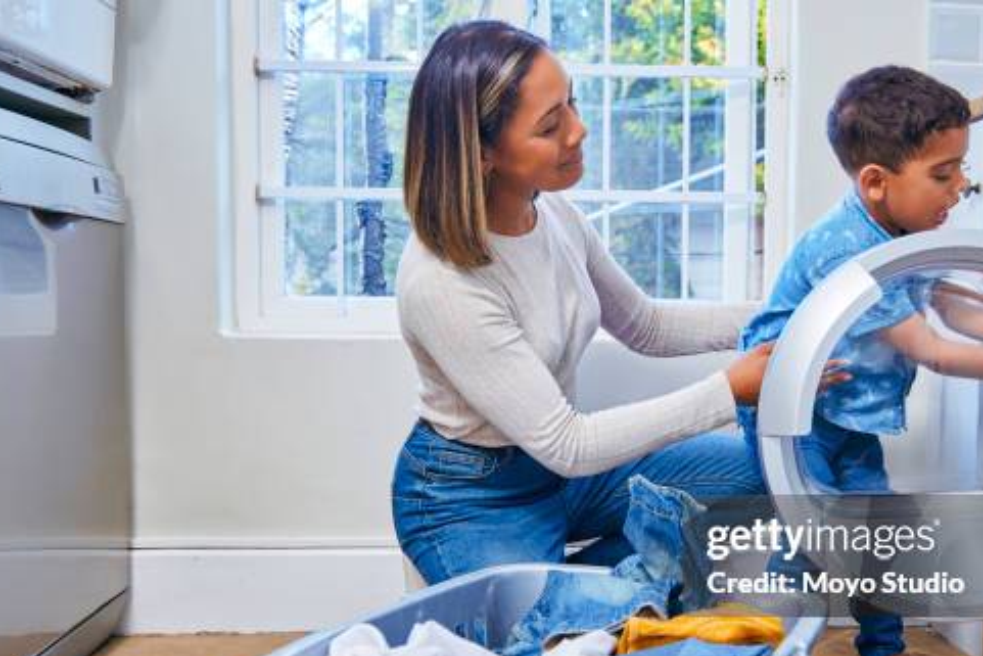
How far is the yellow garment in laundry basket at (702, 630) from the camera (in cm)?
127.1
